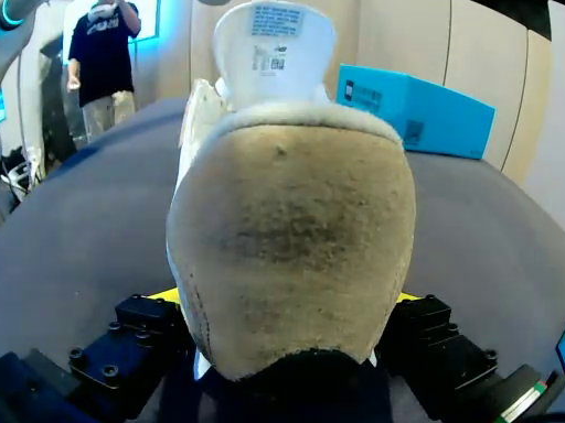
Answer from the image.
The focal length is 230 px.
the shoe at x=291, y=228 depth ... 2.0 in.
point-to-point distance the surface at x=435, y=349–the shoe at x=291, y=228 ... 2.4 in.
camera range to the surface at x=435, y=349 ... 2.1 in.
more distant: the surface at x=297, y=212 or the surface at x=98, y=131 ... The surface at x=98, y=131.
